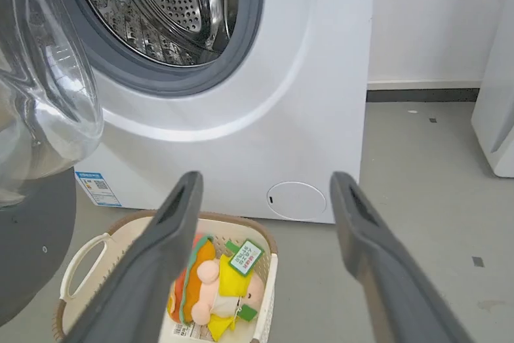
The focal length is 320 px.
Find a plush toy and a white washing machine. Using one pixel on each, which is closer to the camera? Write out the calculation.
Plush toy: at (231, 291), depth: about 50.1 cm
White washing machine: at (222, 14), depth: about 80.9 cm
Compare the depths: 50.1 < 80.9
Closer to the camera: plush toy
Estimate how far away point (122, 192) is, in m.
0.725
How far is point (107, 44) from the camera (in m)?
0.550
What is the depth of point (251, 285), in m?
0.517
